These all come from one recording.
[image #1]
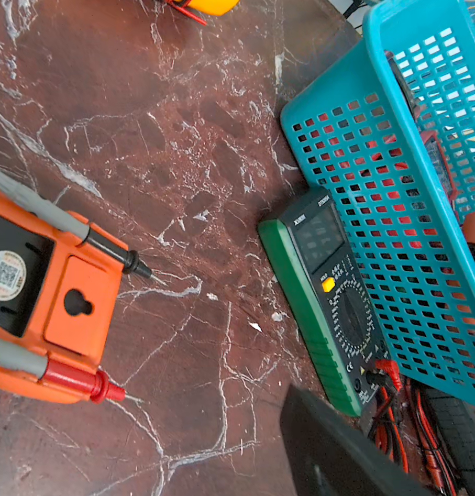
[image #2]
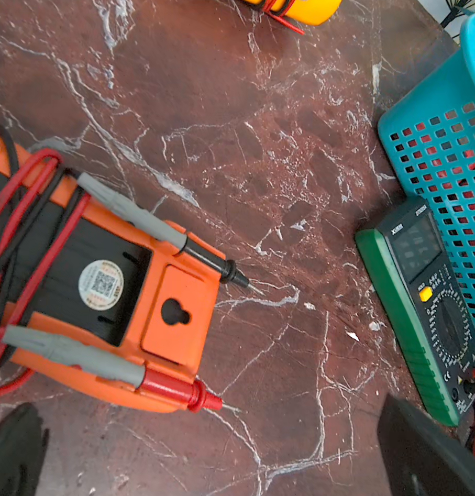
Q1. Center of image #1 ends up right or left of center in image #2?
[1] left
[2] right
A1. 2

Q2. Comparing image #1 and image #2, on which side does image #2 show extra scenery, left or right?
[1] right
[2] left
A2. 2

